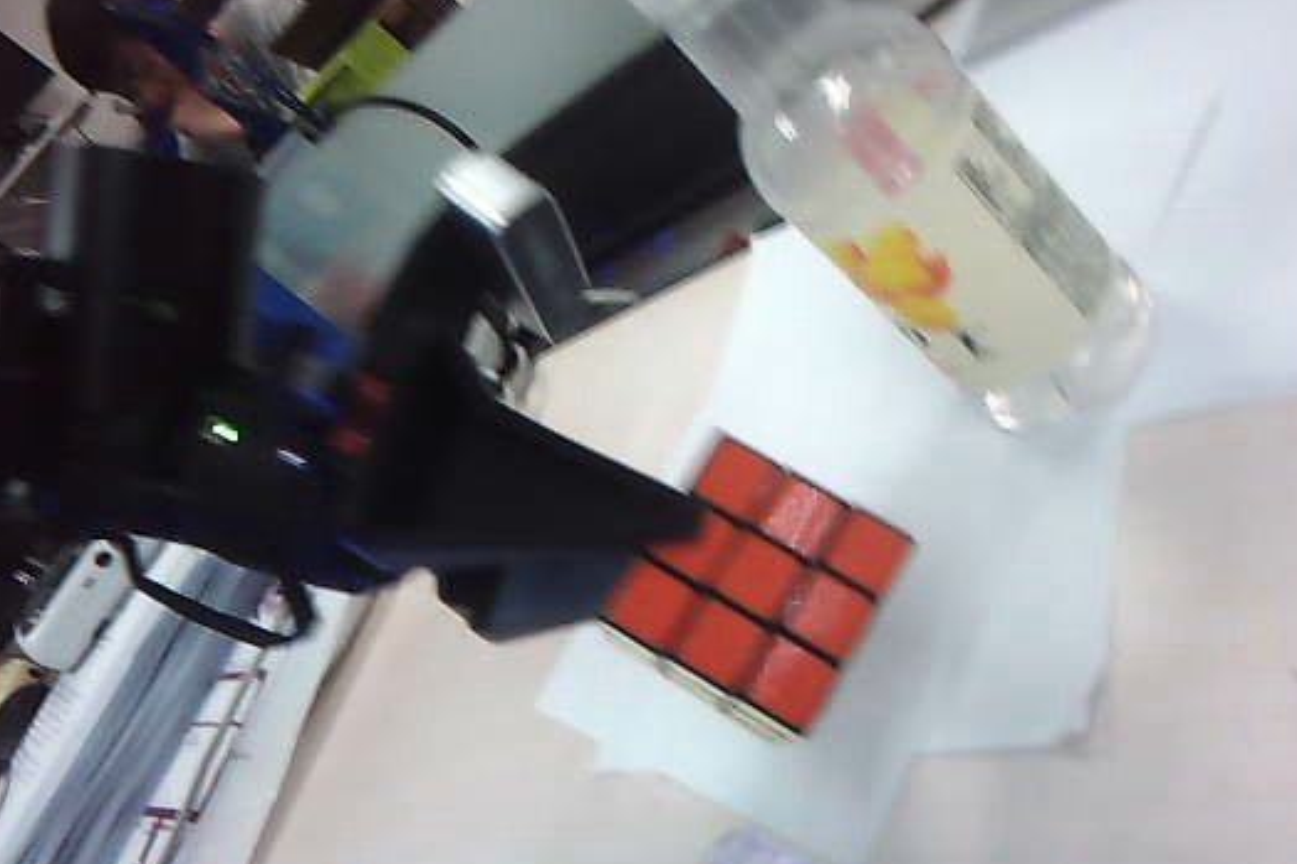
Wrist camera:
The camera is 26.3 centimetres above the work surface.
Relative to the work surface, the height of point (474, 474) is 15.7 centimetres.
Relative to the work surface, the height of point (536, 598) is 10.3 centimetres.
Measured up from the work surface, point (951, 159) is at 10.2 centimetres.
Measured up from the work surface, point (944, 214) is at 9.1 centimetres.
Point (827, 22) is 14.9 centimetres above the work surface.
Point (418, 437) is 17.4 centimetres above the work surface.
